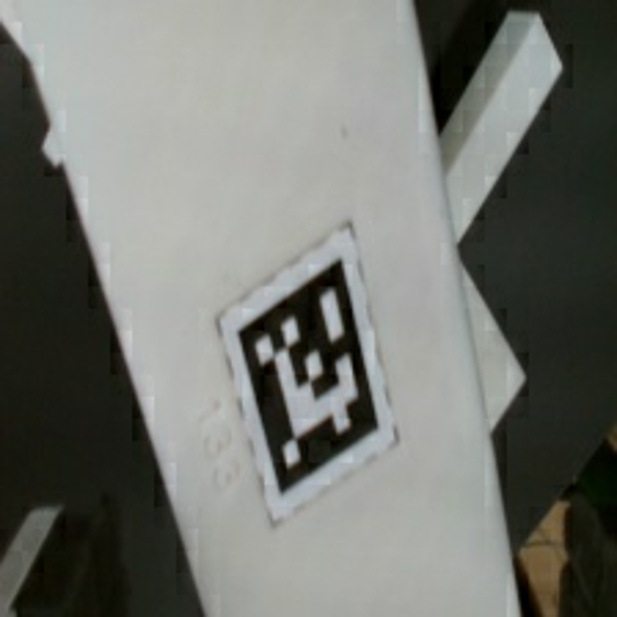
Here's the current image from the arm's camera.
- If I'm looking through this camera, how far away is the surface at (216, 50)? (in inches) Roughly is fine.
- 3 inches, roughly.
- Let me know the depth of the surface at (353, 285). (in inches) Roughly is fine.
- Around 3 inches.
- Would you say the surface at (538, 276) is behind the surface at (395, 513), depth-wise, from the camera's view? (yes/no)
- Yes.
